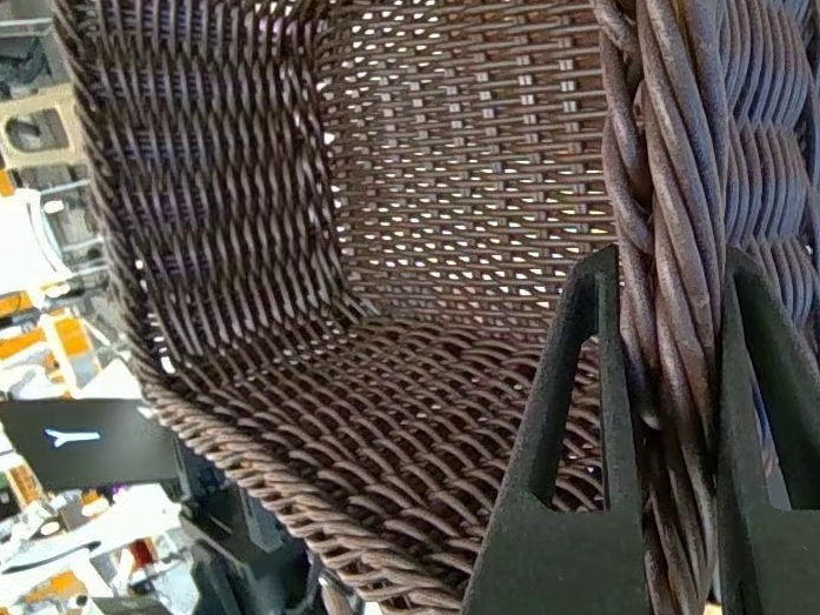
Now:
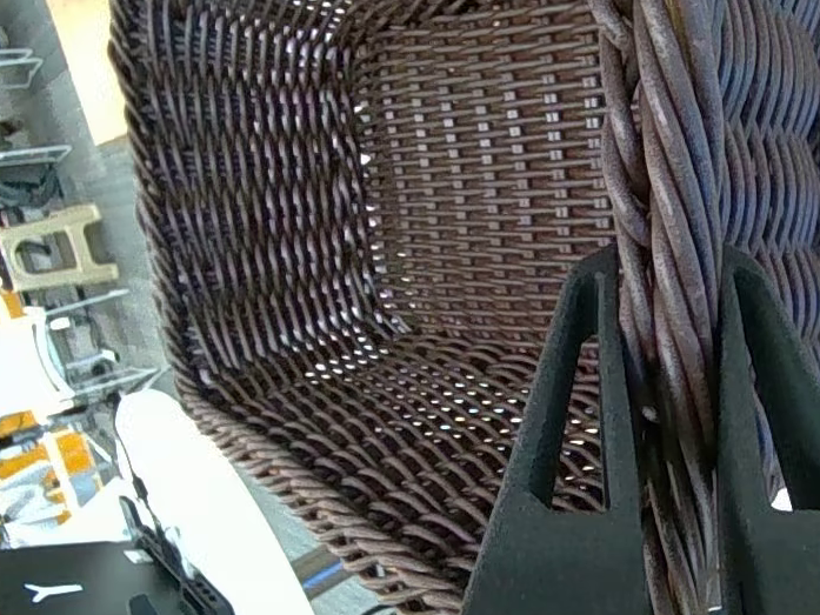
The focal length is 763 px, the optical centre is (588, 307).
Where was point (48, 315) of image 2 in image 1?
[42, 197]
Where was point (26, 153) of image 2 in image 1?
[10, 25]
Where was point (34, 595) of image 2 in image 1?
[55, 440]
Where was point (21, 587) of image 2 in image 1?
[42, 433]
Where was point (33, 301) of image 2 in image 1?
[24, 182]
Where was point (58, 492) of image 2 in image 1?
[58, 374]
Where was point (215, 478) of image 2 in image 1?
hidden
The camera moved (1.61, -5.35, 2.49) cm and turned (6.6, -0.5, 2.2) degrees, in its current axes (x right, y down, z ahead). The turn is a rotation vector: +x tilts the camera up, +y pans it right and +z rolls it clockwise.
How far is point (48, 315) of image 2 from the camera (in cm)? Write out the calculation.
In image 1: (42, 197)
Lens distortion: small
With the camera's turn undone = (42, 197) rotated by (-6.6, 0.5, -2.2) degrees = (54, 307)
Disparity in y = 307 − 315 = -8 px, too small to triangulate
Estimated depth ≈ 438.7 cm
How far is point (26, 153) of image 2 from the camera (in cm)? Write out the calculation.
In image 1: (10, 25)
Lens distortion: small
With the camera's turn undone = (10, 25) rotated by (-6.6, 0.5, -2.2) degrees = (31, 144)
Disparity in y = 144 − 153 = -9 px, too small to triangulate
Estimated depth ≈ 445.8 cm
